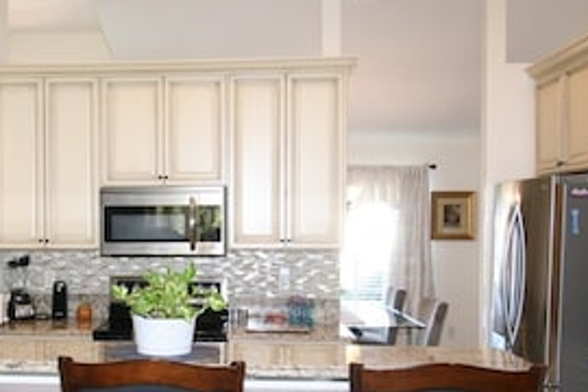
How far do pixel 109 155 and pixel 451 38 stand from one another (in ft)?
9.19

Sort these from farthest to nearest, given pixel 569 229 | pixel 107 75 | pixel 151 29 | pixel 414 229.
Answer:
1. pixel 414 229
2. pixel 151 29
3. pixel 107 75
4. pixel 569 229

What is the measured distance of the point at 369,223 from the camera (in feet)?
28.1

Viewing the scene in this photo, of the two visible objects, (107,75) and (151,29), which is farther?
(151,29)

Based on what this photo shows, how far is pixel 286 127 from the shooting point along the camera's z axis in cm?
463

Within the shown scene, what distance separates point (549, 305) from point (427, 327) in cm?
165

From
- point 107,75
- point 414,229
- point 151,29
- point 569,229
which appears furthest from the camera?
point 414,229

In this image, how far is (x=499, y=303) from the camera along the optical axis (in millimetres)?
4365

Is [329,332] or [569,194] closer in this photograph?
[569,194]

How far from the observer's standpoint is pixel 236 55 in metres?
6.08

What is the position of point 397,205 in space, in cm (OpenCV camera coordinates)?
(112, 13, 855)

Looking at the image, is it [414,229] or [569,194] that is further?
[414,229]

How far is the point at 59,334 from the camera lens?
4146 millimetres

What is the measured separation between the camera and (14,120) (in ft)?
14.6

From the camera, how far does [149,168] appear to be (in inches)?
181

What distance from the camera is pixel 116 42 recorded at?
5623mm

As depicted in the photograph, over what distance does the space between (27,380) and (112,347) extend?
32cm

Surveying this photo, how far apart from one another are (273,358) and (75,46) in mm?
4618

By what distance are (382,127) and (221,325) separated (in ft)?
14.2

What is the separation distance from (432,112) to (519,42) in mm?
1901

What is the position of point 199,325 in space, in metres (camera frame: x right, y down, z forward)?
(-0.58, 0.79, 4.36)

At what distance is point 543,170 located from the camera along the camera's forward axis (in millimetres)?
4589

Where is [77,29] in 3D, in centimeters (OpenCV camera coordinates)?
(-184, -141, 604)
